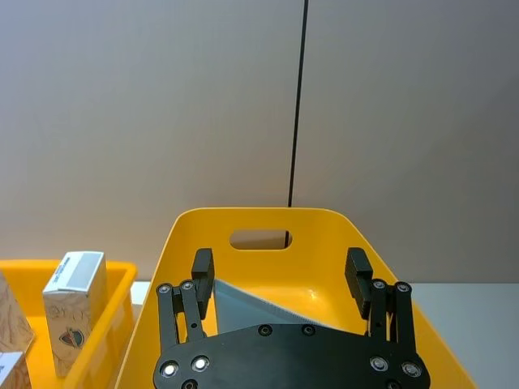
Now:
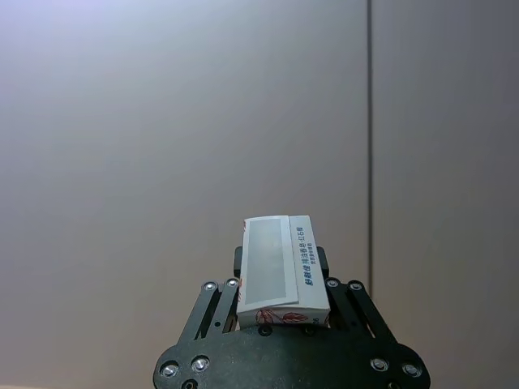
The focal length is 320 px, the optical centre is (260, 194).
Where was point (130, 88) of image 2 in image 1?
out of view
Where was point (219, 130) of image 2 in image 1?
out of view
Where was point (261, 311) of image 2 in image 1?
moved
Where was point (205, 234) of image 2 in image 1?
[87, 22]
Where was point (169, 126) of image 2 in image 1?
out of view
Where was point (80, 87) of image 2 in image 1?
out of view
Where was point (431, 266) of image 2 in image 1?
[367, 73]
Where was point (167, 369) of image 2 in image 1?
on the gripper
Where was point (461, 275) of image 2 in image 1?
[395, 85]
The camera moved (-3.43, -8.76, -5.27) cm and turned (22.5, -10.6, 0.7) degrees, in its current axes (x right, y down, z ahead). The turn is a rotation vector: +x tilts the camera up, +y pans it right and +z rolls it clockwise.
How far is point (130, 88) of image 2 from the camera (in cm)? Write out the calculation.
Match in image 1: out of view, so can't triangulate
Estimated depth ≈ 45.7 cm
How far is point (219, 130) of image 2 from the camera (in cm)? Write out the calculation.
Match in image 1: out of view, so can't triangulate
Estimated depth ≈ 43.9 cm
